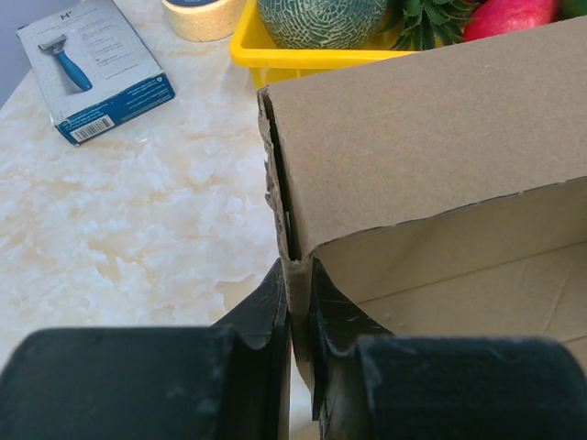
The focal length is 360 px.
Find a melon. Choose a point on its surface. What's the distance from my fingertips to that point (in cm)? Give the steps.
Where the fingertips would meet: at (300, 266), depth ≈ 14.9 cm
Melon: at (296, 23), depth ≈ 30.0 cm
Forward = object depth − fingertip depth = 30.0 − 14.9 = 15.1 cm
Right of the fingertips ≈ -0.2 cm
Down from the fingertips ≈ -18.6 cm
Distance = √(forward² + right² + down²) = √(15.1² + (-0.2)² + (-18.6)²) = 24.0 cm
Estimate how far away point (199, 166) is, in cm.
32.9
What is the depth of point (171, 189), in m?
0.320
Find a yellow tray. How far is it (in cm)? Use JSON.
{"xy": [253, 50], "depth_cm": 30.4}
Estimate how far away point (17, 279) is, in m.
0.291
